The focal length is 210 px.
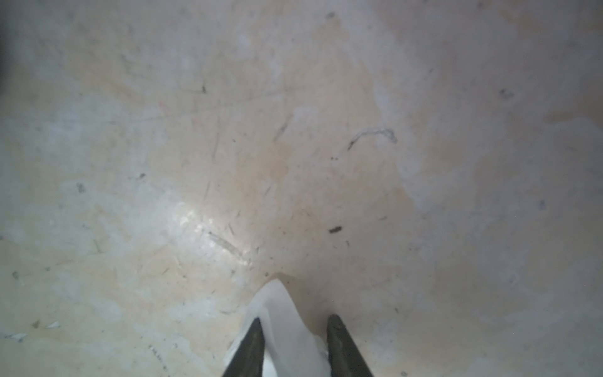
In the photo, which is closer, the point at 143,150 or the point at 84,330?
the point at 143,150

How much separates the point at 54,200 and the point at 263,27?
0.330ft

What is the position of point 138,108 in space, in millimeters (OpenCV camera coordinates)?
(-55, -30, 73)

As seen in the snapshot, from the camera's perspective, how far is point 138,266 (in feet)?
0.296

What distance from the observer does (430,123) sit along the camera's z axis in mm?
72

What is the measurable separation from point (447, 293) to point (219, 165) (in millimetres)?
104

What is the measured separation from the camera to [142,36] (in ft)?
0.221

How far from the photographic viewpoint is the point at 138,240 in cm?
8.7

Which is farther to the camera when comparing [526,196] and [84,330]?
[84,330]

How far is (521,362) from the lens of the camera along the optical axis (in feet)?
0.314

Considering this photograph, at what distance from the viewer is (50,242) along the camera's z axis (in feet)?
0.289

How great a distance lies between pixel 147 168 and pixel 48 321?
0.092m

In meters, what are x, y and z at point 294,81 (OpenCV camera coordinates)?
(-0.001, -0.036, 0.070)

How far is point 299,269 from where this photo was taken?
0.087 m

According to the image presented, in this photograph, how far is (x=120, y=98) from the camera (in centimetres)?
7.3

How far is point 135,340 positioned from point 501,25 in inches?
7.20

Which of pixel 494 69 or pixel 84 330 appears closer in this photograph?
pixel 494 69
